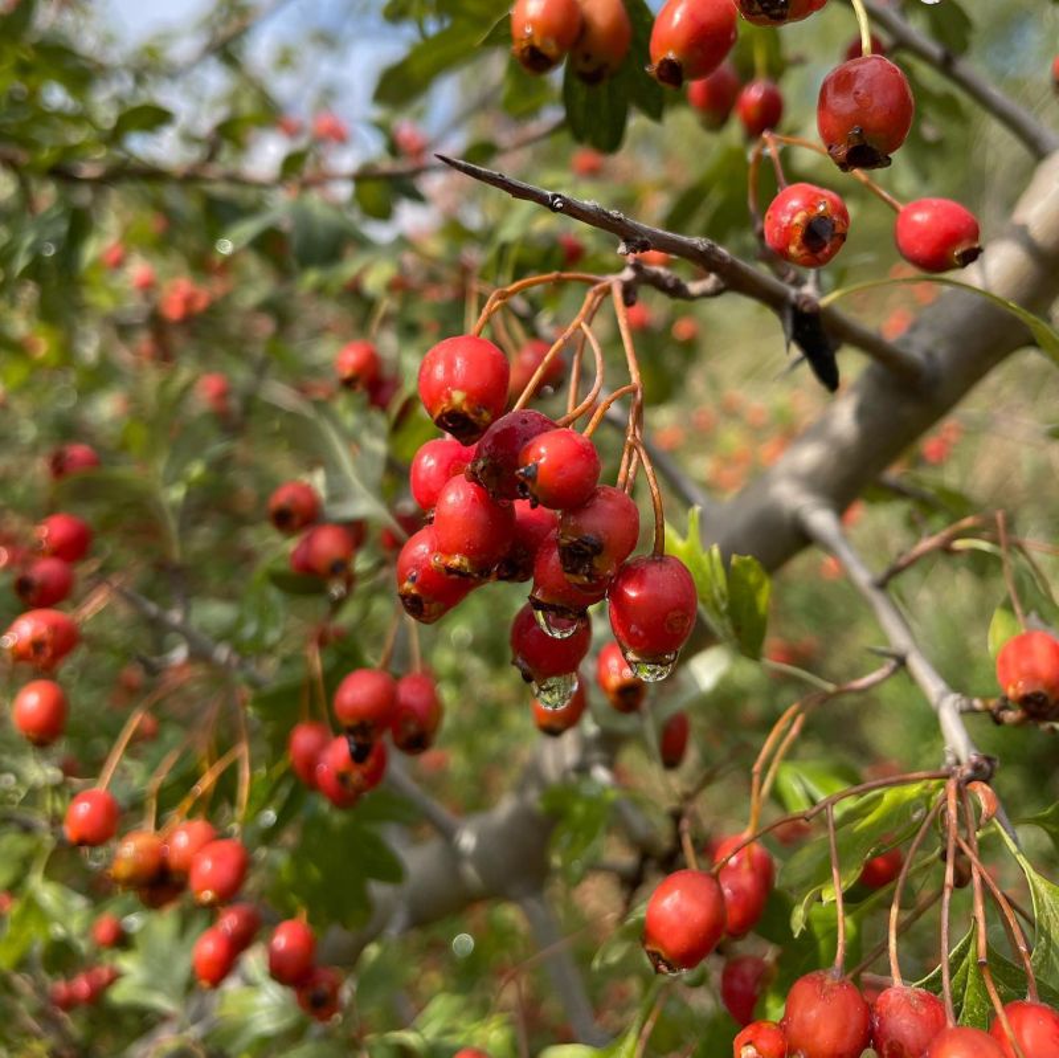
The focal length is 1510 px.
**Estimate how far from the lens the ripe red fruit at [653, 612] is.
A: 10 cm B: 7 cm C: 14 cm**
C

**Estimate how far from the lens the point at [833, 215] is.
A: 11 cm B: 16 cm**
B

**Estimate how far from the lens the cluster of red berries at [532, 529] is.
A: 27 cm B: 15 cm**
B

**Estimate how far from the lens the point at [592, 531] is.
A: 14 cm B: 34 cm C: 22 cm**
A

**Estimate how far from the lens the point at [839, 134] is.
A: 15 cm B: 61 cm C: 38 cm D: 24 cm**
A

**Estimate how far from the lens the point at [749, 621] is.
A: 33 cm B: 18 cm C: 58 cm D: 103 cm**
B

